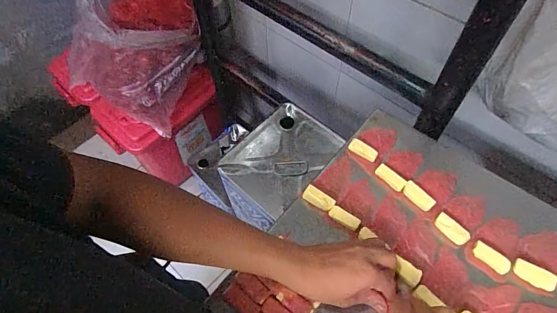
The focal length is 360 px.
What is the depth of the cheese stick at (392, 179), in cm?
55.8
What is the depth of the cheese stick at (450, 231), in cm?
50.8
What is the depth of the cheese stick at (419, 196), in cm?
53.6
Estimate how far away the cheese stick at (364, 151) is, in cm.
58.5
